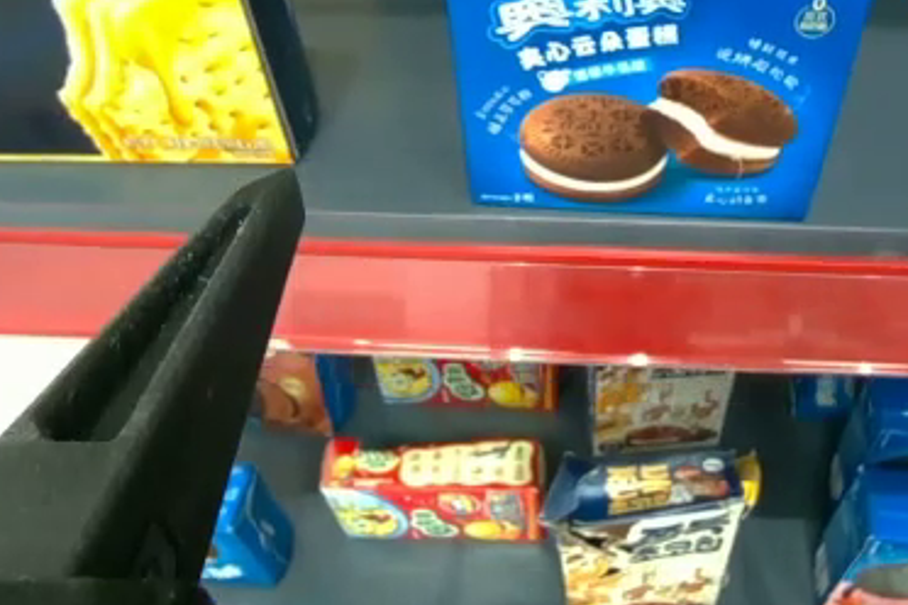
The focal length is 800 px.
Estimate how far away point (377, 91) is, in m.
0.314
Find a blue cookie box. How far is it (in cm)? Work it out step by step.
Pixel: (252, 533)
Endpoints: (240, 584), (268, 485)
Apparent size = √((268 − 240)² + (584 − 485)²) = 103 px
Real size ≈ 7.4 cm
Distance from the camera = focal length × real size ÷ apparent size = 800 × 7.4 ÷ 103 = 57.5 cm
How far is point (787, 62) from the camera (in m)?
0.216
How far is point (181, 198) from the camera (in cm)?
27.4
